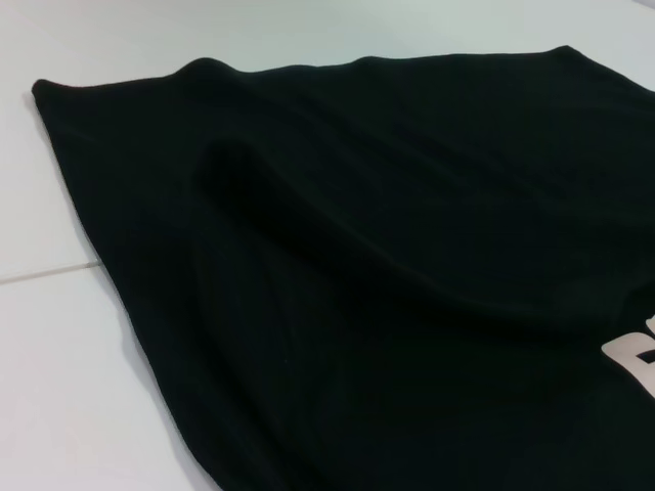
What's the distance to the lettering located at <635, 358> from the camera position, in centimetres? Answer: 28.5 centimetres.
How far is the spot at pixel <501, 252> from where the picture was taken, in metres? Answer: 0.348 metres.
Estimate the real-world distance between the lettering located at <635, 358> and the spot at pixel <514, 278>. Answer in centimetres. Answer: 6.8 centimetres.
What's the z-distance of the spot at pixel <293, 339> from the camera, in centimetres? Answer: 26.7 centimetres.
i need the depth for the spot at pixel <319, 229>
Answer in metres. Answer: 0.314 metres.
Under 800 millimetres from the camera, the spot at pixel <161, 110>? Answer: Yep.
